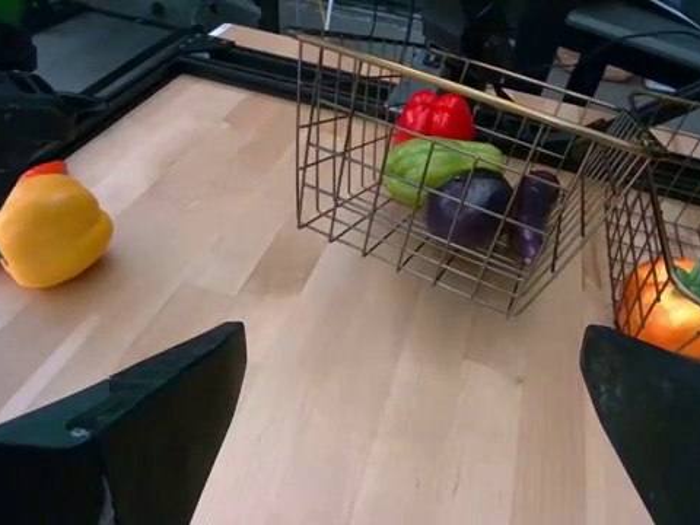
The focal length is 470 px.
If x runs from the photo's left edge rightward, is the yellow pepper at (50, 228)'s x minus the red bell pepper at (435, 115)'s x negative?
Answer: Yes.
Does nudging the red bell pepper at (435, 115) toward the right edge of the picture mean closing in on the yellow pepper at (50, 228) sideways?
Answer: No.
